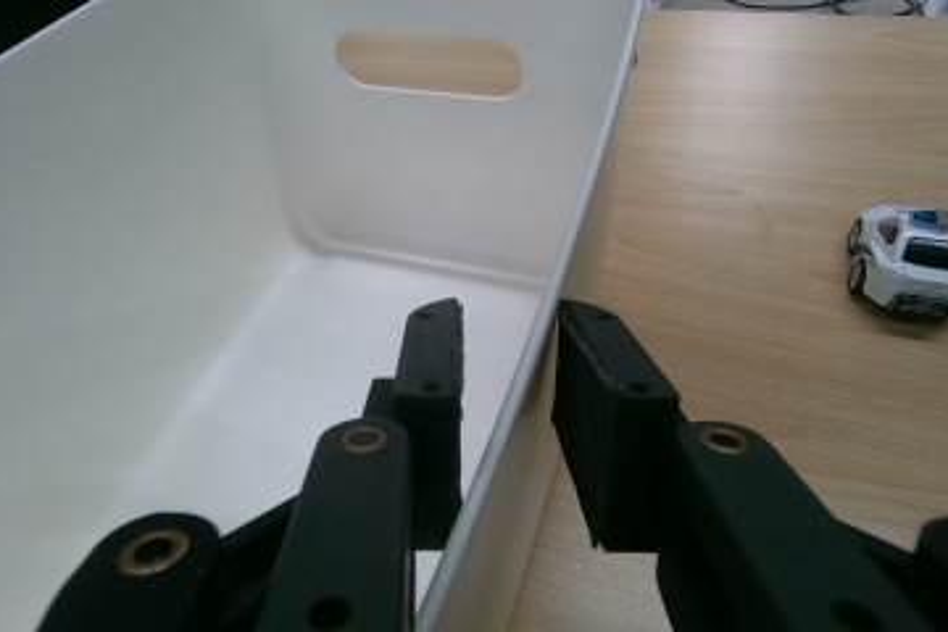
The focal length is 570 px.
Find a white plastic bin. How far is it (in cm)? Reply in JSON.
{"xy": [196, 209], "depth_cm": 24.9}
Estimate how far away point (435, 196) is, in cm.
27.4
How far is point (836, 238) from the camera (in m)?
0.283
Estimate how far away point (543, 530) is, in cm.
21.0
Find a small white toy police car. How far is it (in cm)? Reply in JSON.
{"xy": [915, 269], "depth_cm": 23.1}
